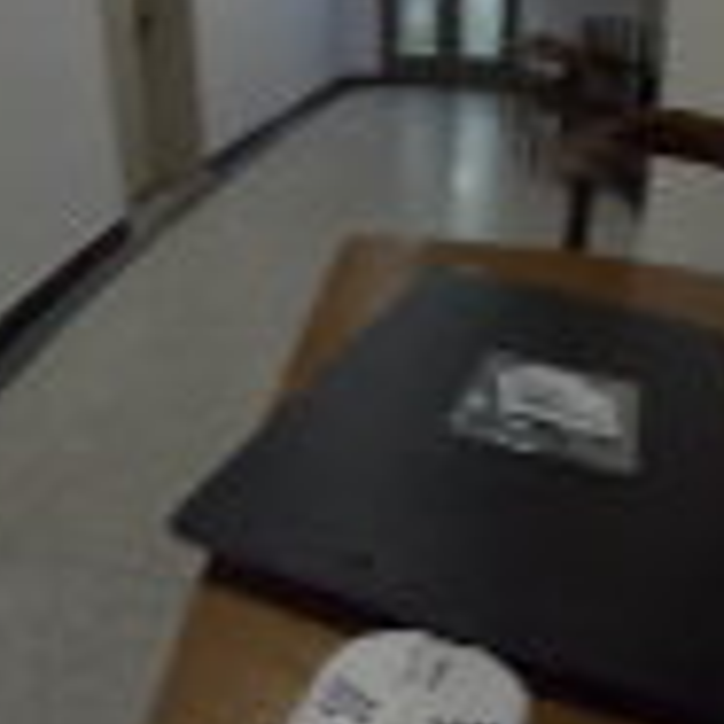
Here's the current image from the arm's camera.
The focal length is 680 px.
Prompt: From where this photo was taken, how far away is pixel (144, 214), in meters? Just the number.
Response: 3.221

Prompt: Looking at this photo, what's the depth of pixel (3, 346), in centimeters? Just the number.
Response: 202.8

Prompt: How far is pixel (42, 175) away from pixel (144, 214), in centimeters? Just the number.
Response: 106.4

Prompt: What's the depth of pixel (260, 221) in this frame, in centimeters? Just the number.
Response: 305.5

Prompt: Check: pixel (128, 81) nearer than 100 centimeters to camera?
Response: No

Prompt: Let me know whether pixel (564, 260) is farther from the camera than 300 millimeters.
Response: Yes

